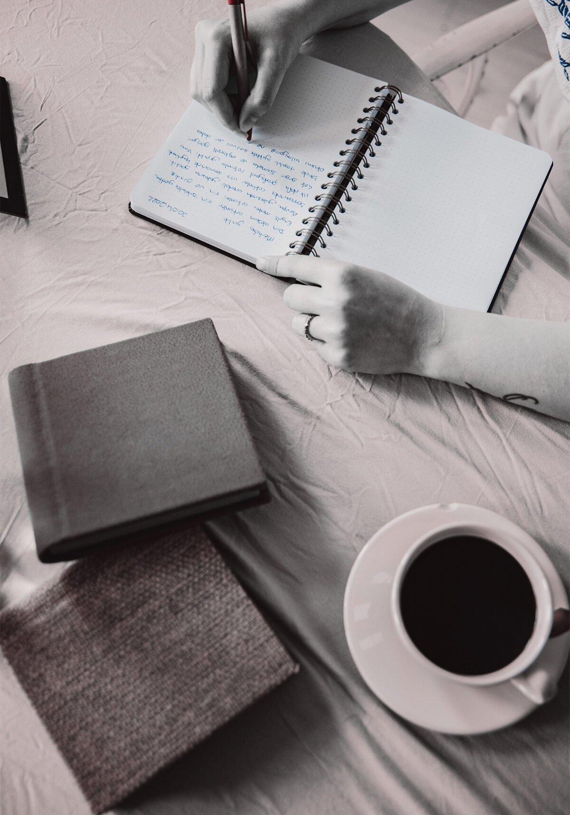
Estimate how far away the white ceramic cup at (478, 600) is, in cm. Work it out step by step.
Endpoints: (478, 519), (478, 687)
True span ≈ 12.5 cm
Span in pixels = 687 − 519 = 168 px
Focal length ≈ 560 px
Distance = focal length × true span / span in pixels = 560 × 12.5 / 168 = 41.7 cm
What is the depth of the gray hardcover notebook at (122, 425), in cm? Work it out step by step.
Endpoints: (22, 471), (244, 414)
True span ≈ 19.5 cm
Span in pixels = √((244 − 22)² + (471 − 414)²) = 229 px
Distance = focal length × true span / span in pixels = 560 × 19.5 / 229 = 47.7 cm
